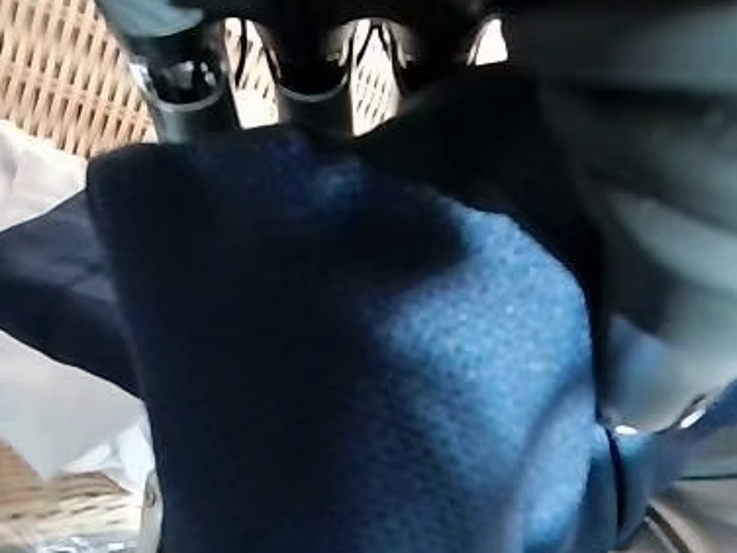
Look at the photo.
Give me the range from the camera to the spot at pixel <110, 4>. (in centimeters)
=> About 9.4 centimeters.
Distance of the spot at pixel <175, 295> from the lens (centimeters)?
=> About 7.9 centimeters.
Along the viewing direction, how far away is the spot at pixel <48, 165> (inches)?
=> About 9.6 inches.
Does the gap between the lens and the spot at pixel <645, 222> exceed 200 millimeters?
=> No.
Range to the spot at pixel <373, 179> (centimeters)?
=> About 8.1 centimeters.
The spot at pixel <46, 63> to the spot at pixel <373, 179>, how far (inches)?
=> About 10.2 inches.
